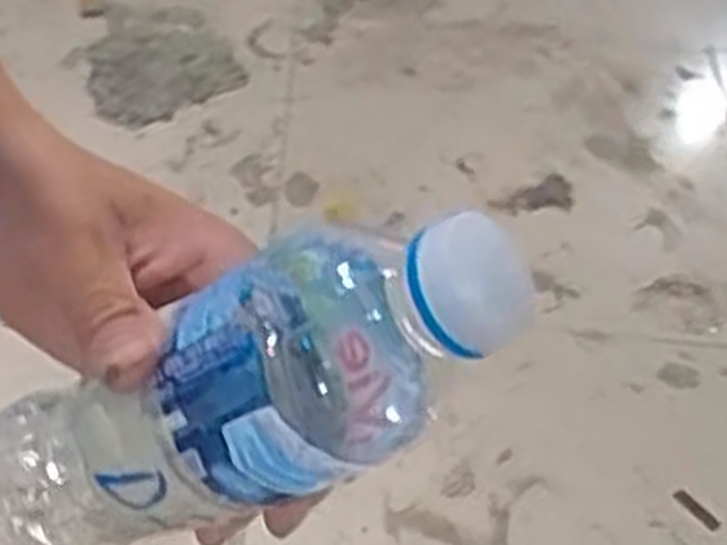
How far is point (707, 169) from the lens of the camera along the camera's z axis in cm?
214.1

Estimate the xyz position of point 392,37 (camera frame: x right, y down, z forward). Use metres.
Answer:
(0.048, -0.420, 2.224)

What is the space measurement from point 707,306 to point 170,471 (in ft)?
5.546

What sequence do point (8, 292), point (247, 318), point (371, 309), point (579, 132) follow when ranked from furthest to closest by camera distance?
point (579, 132)
point (8, 292)
point (371, 309)
point (247, 318)

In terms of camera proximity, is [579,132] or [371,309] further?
[579,132]

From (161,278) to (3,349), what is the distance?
57.82 inches

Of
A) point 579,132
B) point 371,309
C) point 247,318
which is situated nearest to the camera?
point 247,318

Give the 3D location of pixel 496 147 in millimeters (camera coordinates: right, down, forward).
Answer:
(220, -208, 2077)

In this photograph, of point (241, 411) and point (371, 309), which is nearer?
point (241, 411)

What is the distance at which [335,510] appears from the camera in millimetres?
1564

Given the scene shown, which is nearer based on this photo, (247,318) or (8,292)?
(247,318)

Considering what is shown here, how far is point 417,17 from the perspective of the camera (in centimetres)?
224.0

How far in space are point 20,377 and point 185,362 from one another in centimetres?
149.8

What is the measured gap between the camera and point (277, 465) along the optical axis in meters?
0.294

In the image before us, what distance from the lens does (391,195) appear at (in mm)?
2069

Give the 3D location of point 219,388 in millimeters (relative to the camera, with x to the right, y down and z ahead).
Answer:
(-37, 29, 298)

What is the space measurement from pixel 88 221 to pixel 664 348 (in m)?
1.594

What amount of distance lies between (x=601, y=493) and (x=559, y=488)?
5.5 centimetres

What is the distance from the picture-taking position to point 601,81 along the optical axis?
86.74 inches

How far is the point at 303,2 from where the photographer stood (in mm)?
2288

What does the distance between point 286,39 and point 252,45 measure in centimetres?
6.3

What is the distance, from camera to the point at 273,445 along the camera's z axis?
0.290 meters

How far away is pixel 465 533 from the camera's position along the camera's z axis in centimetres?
159.4
